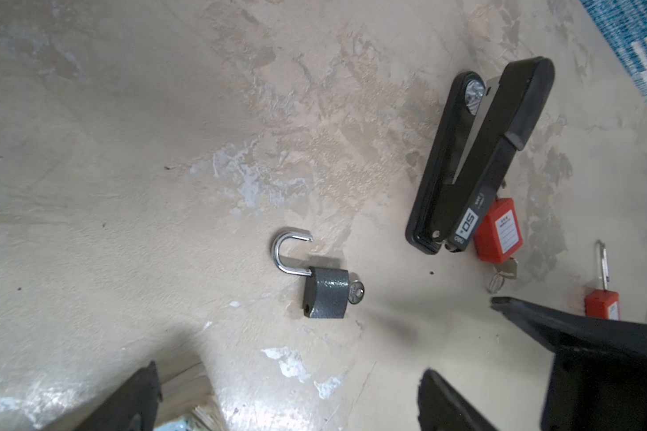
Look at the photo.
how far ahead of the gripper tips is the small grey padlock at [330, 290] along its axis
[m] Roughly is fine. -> 0.10m in the pointing direction.
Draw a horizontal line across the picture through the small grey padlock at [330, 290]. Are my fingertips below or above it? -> In the picture, the fingertips are below the small grey padlock at [330, 290].
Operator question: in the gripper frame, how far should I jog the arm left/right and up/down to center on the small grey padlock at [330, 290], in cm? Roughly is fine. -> Shift 3cm to the right and 4cm down.
